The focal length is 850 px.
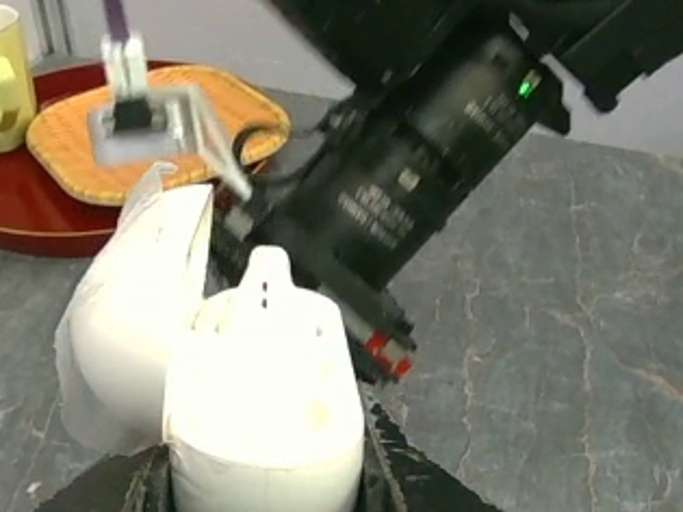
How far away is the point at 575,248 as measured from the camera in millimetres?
637

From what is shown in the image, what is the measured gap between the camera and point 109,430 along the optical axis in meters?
0.105

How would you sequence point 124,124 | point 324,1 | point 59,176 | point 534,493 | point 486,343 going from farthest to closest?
1. point 59,176
2. point 486,343
3. point 534,493
4. point 124,124
5. point 324,1

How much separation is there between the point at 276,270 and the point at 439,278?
0.475 meters

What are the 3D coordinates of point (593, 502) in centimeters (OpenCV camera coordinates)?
(13.3, 13.1, 45.4)

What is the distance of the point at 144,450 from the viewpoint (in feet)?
0.363

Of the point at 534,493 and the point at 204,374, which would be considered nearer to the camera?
the point at 204,374

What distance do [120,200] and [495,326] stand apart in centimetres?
28.9

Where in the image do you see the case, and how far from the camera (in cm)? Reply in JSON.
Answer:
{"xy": [265, 404], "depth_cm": 10.1}

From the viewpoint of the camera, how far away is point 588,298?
59.2 cm

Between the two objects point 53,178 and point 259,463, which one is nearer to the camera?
point 259,463

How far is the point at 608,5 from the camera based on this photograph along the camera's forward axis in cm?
30.0

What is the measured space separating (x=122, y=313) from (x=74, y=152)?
0.640m

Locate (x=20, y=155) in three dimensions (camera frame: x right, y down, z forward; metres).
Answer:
(-0.283, -0.089, 0.736)

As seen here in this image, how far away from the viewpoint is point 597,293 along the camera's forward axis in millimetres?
594

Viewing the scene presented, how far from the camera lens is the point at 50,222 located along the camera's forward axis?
651 mm

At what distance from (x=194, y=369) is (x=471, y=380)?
0.436 meters

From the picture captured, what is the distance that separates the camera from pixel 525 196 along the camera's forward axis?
69.5 cm
